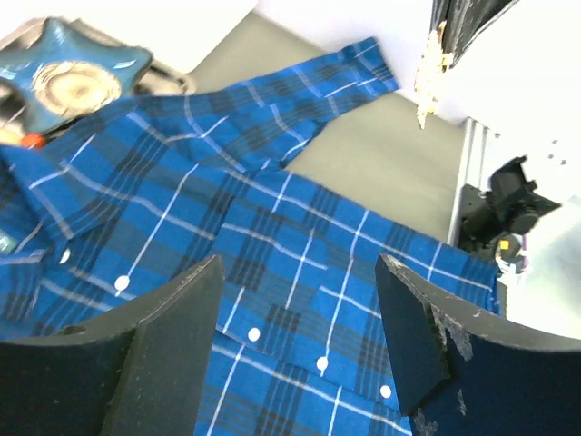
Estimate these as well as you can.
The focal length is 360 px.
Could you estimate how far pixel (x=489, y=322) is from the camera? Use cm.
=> The camera is 7.9 cm from pixel (x=489, y=322).
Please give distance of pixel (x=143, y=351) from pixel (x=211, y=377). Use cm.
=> About 33.0 cm.
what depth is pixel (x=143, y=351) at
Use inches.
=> It's roughly 3.0 in from the lens.
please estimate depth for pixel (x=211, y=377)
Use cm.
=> It's roughly 37.1 cm from the lens.
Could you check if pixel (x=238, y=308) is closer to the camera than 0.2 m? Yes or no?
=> No.
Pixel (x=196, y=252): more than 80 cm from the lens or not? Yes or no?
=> No.
